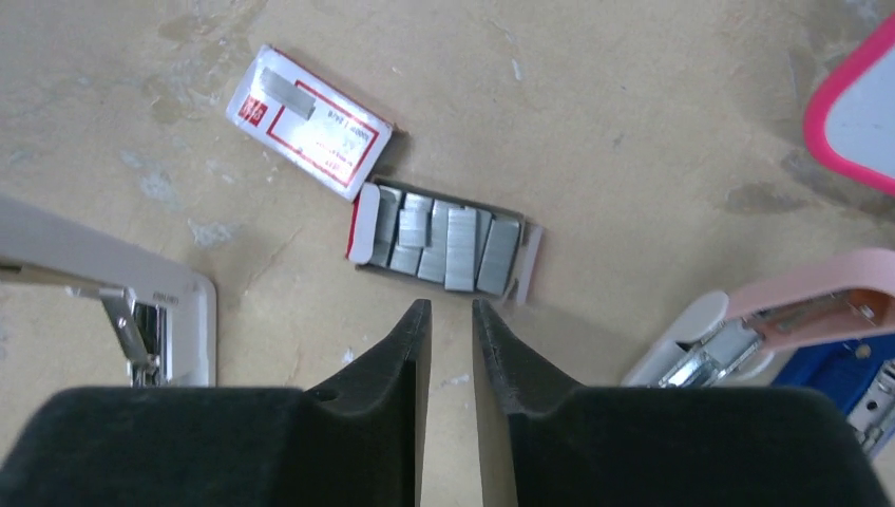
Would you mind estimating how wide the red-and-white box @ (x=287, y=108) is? 3.5 cm
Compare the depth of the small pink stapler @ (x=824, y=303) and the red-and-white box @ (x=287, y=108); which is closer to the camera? the small pink stapler
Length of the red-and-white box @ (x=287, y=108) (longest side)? 6.8 cm
